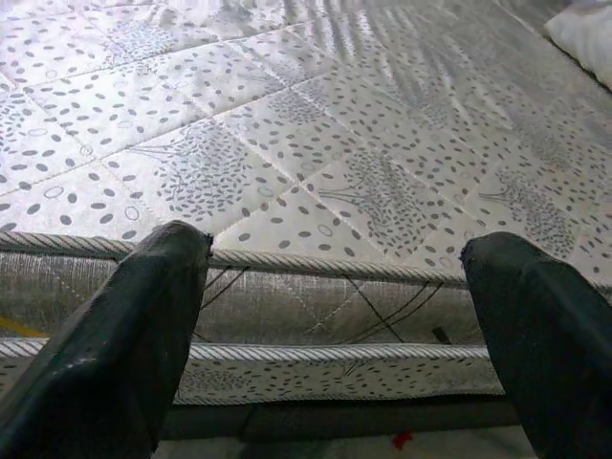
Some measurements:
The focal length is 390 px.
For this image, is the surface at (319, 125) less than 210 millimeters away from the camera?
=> No.
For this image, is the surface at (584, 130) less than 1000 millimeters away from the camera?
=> Yes.
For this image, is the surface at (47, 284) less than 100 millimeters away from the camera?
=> No.
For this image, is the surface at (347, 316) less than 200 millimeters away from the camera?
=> No.
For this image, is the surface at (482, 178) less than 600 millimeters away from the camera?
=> Yes.
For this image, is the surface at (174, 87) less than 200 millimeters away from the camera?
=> No.
